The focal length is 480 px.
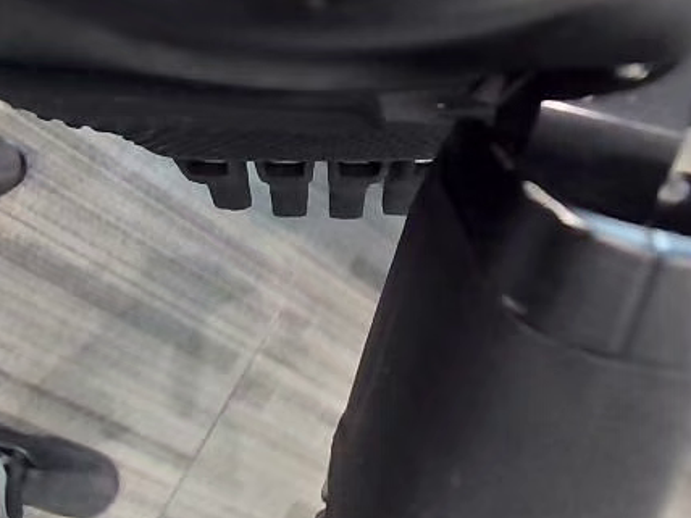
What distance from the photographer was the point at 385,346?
6.5 cm

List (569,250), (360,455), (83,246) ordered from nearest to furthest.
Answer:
(569,250) < (360,455) < (83,246)

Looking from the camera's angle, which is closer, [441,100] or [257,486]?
[441,100]

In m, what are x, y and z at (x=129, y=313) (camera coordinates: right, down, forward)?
(-0.250, 0.064, 0.542)

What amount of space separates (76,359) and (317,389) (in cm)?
29.8

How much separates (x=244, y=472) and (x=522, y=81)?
66.0cm

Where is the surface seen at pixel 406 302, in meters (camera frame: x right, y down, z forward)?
(0.008, 0.006, 0.061)

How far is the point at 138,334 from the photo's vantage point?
21.57 inches

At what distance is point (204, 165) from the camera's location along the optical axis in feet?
0.352

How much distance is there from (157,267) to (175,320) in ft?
0.221

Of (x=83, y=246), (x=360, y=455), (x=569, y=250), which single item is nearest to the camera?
(x=569, y=250)

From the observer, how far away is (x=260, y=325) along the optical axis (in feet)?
1.981

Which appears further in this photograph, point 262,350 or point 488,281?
point 262,350

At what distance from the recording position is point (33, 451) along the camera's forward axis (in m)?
0.521

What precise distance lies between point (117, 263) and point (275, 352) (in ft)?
0.727

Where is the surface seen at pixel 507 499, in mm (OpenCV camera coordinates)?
(18, 27, 55)

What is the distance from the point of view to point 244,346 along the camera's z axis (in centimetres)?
59.9

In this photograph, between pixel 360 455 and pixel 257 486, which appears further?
pixel 257 486

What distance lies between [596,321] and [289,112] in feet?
0.135

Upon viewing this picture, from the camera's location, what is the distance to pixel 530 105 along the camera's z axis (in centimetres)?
5.0

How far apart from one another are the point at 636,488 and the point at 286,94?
2.25 inches

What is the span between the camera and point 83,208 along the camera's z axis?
0.511 metres

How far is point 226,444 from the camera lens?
23.92 inches
